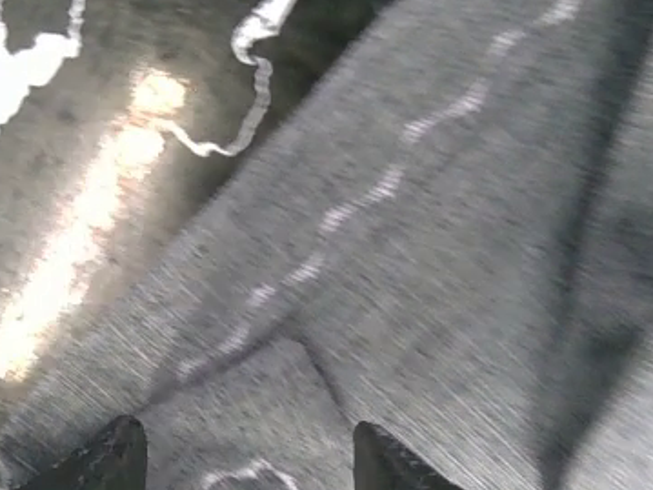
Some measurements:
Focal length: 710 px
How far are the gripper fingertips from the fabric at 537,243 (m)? 0.071
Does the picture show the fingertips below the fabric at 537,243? yes
